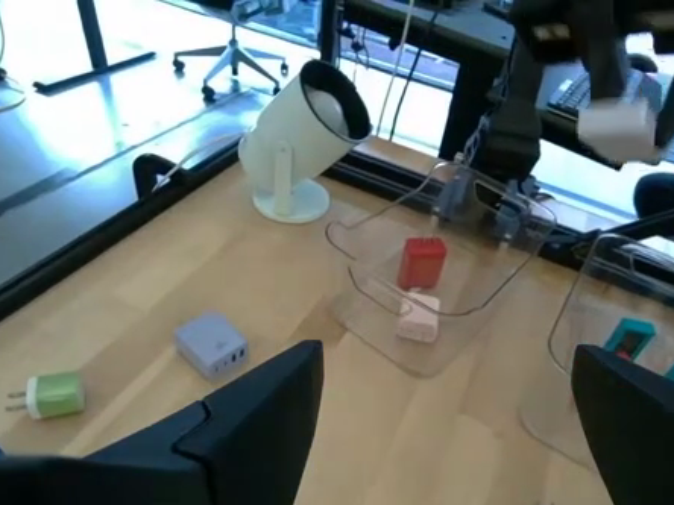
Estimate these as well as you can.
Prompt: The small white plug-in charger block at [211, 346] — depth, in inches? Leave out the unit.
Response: 17.8

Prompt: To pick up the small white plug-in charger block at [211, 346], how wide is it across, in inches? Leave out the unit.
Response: 2.5

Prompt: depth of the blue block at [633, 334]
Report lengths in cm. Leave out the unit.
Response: 53.7

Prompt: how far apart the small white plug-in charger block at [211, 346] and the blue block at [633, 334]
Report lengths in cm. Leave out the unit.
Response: 43.8

